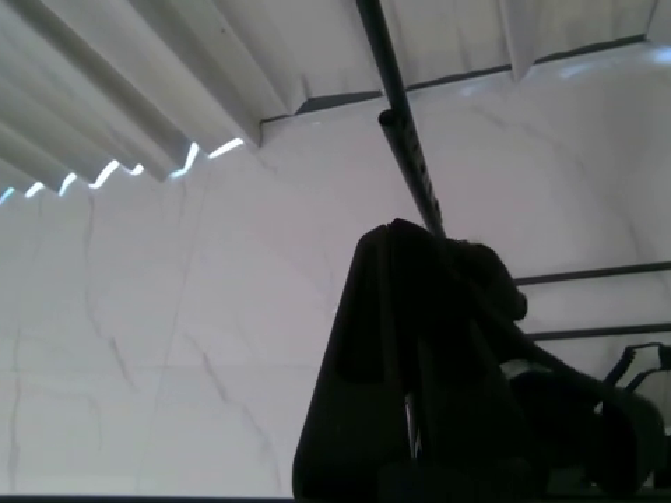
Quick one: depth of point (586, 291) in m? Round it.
1.1 meters.
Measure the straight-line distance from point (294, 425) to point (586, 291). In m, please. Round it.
0.8 meters.
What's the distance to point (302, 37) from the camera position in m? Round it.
1.4 meters.
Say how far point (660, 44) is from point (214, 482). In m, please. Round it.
1.7 meters.
